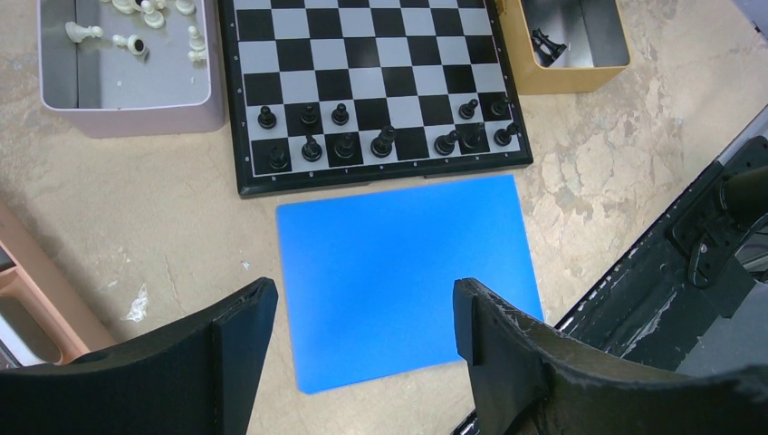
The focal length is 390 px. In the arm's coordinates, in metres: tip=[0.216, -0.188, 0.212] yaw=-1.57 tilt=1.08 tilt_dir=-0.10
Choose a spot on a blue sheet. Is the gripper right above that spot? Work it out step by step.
Blue sheet: at (379, 249)
Spot straight below the gripper: (337, 303)
Gap right in the picture ≈ 0.036 m
Gap up in the picture ≈ 0.047 m
Picture right, in the arm's axes = (cos(yaw), sin(yaw)) = (cos(-1.57), sin(-1.57)) = (0.001, -1.000)
Picture up, in the arm's axes = (-sin(yaw), cos(yaw)) = (1.000, 0.001)
Move = gap right × picture right + gap up × picture up = 0.036 × (0.001, -1.000) + 0.047 × (1.000, 0.001) = (0.047, -0.036) m
New position = tip + move = (0.216, -0.188) + (0.047, -0.036) = (0.263, -0.224) m
Distance to move = √(0.047² + (-0.036)²) = 0.059 m
Lined up (within 0.02 m)? 0.059 ≥ 0.02, so no
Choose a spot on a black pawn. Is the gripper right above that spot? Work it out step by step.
Black pawn: at (267, 120)
Spot straight below the gripper: (337, 303)
Gap right in the picture ≈ -0.067 m
Gap up in the picture ≈ 0.151 m
Picture right, in the arm's axes = (cos(yaw), sin(yaw)) = (cos(-1.57), sin(-1.57)) = (0.001, -1.000)
Picture up, in the arm's axes = (-sin(yaw), cos(yaw)) = (1.000, 0.001)
Move = gap right × picture right + gap up × picture up = -0.067 × (0.001, -1.000) + 0.151 × (1.000, 0.001) = (0.151, 0.067) m
New position = tip + move = (0.216, -0.188) + (0.151, 0.067) = (0.367, -0.121) m
Distance to move = √(0.151² + 0.067²) = 0.165 m
Lined up (within 0.02 m)? 0.165 ≥ 0.02, so no
